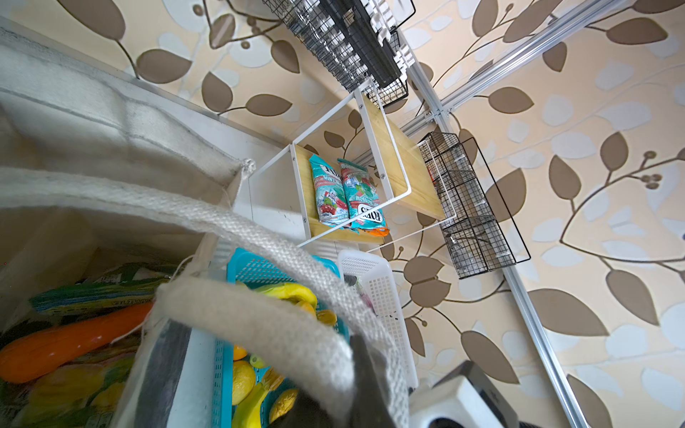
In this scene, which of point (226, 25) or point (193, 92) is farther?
point (193, 92)

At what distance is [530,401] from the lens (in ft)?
1.925

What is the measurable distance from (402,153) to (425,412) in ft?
1.412

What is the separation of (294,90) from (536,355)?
86.5 cm

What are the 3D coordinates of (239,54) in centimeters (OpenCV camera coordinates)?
(-21.3, -31.2, 49.6)

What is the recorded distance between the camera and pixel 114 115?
0.148 meters

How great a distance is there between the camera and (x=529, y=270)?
0.615 meters

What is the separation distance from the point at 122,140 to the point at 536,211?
2.633ft

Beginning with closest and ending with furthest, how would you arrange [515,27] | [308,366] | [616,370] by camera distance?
[308,366] → [616,370] → [515,27]

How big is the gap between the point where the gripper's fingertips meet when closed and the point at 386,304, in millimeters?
680

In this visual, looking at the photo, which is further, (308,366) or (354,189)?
(354,189)

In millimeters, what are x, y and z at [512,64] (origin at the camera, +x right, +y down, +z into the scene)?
(487, -400, 681)

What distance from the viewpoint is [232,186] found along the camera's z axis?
0.184 m

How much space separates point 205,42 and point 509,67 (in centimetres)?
78.5

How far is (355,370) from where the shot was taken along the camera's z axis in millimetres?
75

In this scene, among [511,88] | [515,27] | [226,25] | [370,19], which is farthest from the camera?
[511,88]

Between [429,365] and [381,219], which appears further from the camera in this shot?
[429,365]

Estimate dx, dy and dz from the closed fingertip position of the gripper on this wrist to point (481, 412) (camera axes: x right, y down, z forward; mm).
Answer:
(60, 27, 6)

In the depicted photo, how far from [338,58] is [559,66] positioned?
0.652 m

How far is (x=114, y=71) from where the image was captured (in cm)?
45.0

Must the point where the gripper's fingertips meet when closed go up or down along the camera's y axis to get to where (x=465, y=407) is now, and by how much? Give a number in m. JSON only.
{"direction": "down", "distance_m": 0.025}

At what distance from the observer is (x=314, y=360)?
6.2 centimetres

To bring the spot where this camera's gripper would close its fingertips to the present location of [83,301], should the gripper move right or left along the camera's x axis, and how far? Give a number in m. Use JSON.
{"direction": "left", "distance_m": 0.298}

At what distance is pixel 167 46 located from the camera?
0.451m

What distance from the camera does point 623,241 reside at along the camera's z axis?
0.527 meters

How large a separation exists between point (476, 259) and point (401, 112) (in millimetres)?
482

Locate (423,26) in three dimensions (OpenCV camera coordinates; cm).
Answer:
(18.5, -39.9, 54.0)
